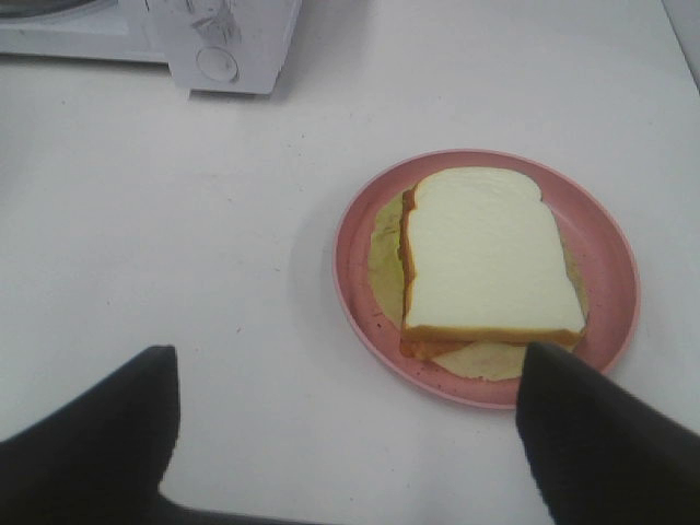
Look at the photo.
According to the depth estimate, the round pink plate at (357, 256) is 16.2 inches from the camera.
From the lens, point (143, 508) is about 4.0 inches away.
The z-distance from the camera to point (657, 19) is 23.5 inches.
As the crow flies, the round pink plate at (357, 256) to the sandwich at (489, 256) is 4.0 inches.
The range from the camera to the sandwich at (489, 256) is 14.1 inches.
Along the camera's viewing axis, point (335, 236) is 15.6 inches out.
